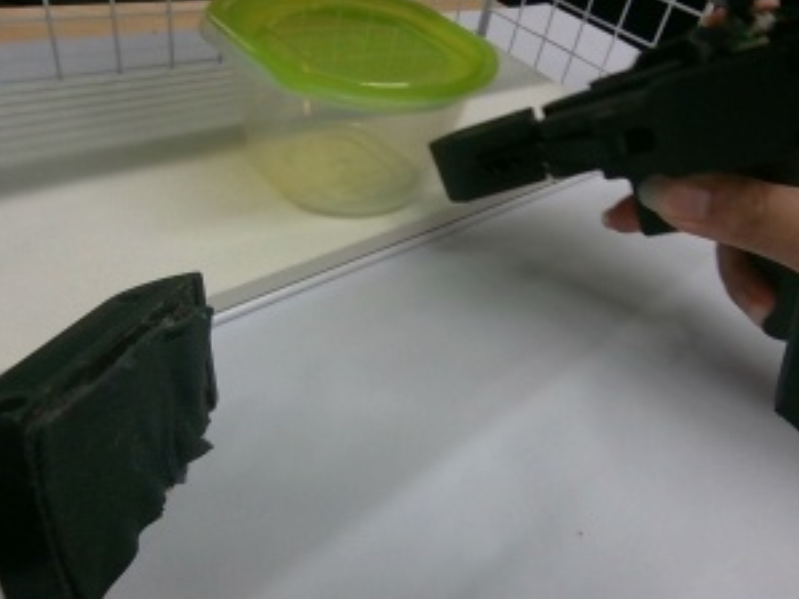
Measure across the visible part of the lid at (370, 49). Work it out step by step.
Real size ≈ 10.6 cm
Edge pixels: (206, 14), (493, 76)
Apparent size = √((493 − 206)² + (76 − 14)²) = 294 px
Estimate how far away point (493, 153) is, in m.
0.200
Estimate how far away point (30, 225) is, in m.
0.195
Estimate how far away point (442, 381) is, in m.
0.204
